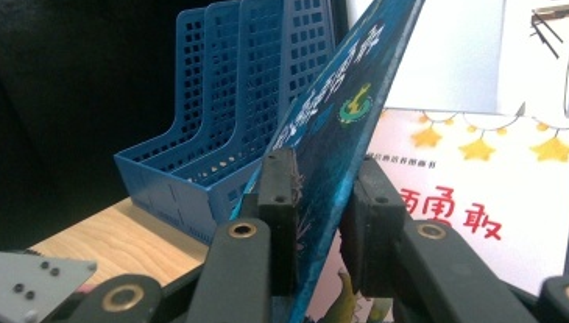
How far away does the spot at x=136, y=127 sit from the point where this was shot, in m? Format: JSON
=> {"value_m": 1.284}
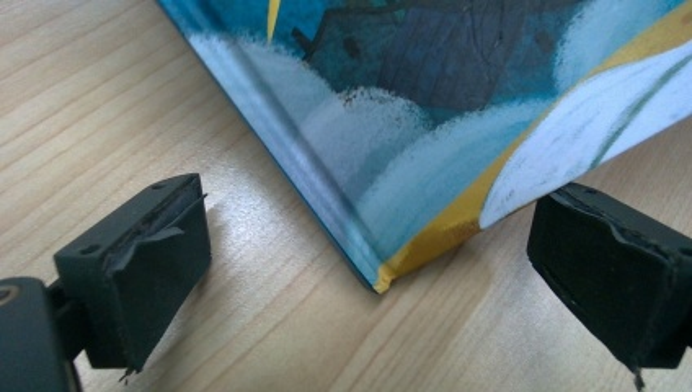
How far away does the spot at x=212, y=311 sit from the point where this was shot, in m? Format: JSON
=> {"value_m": 0.091}
